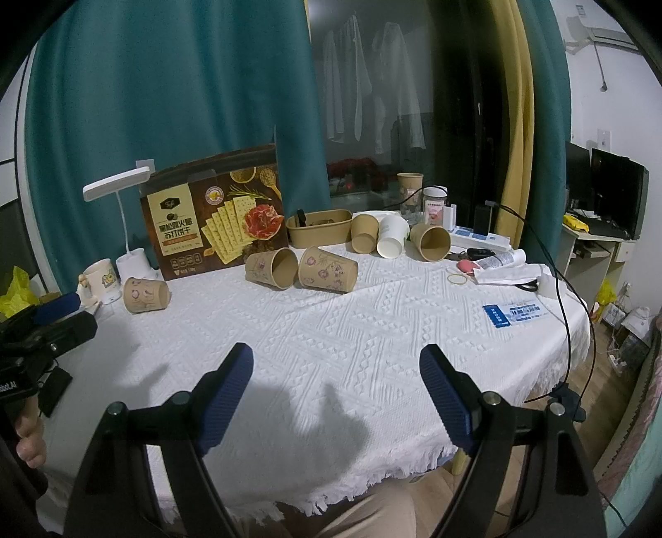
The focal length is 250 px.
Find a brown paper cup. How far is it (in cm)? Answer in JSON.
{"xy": [322, 270], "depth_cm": 41.2}
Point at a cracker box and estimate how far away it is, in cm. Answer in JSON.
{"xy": [210, 212], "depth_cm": 49.5}
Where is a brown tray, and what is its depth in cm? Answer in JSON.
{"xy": [336, 228], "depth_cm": 60.6}
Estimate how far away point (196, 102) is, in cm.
44.9
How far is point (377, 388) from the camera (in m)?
0.26
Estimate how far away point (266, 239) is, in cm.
56.3
